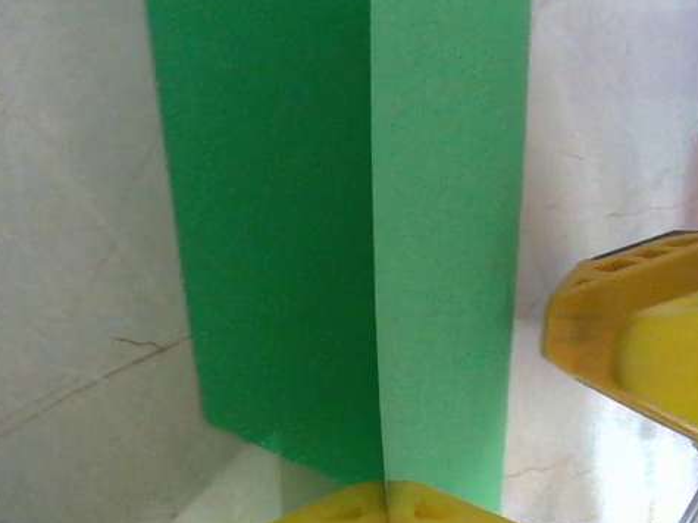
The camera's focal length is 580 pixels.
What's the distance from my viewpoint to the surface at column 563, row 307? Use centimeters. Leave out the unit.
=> 13.6
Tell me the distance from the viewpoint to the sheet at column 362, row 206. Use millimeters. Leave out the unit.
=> 72
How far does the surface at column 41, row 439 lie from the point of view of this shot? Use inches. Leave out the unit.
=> 3.1
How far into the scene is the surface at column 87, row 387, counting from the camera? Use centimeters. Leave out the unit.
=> 8.2
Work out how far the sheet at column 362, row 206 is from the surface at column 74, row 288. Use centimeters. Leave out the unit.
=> 4.1
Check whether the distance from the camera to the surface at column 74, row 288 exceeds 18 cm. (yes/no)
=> No.
